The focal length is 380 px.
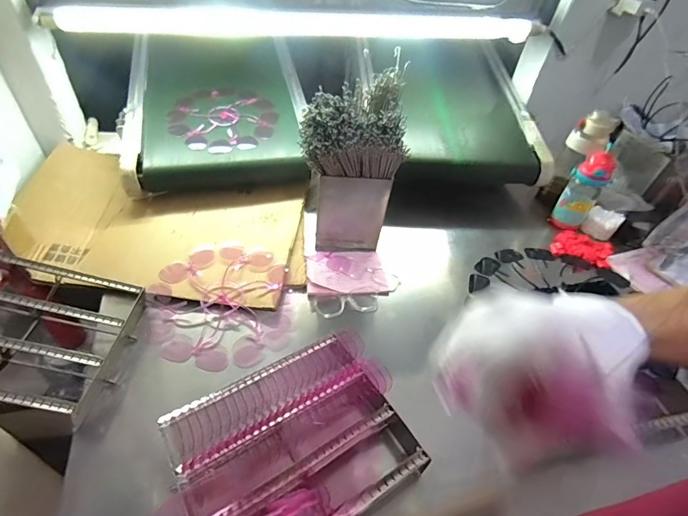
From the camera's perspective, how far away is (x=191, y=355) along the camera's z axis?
0.66 meters

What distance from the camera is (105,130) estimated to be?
1.06 m

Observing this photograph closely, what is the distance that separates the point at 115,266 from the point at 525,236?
995 mm

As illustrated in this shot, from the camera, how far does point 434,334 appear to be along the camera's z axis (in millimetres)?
759

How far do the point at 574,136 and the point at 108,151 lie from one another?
1223mm

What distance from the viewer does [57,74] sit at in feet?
2.94

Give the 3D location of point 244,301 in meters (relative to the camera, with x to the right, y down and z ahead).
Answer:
(-0.197, 0.086, 0.740)

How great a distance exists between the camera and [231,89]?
102.4 centimetres

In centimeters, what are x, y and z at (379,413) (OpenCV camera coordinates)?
(5.1, 23.3, 57.6)

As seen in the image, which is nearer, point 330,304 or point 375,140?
point 375,140

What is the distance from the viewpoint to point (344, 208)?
947mm

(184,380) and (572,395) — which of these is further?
(184,380)

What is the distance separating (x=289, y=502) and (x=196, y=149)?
2.613 feet

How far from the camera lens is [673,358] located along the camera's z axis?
0.35m

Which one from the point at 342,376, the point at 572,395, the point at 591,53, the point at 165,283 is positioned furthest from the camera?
the point at 591,53

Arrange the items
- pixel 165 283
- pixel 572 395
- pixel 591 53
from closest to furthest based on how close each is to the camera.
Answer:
pixel 572 395, pixel 165 283, pixel 591 53

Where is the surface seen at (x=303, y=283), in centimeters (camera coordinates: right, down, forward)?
(-8.7, 5.3, 79.8)

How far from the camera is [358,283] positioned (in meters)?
0.82

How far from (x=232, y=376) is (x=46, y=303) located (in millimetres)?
328

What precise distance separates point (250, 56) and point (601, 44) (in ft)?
3.10

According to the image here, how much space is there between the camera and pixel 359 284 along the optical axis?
2.692 ft

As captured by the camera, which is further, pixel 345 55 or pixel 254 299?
pixel 345 55

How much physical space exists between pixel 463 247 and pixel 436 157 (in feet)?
0.80
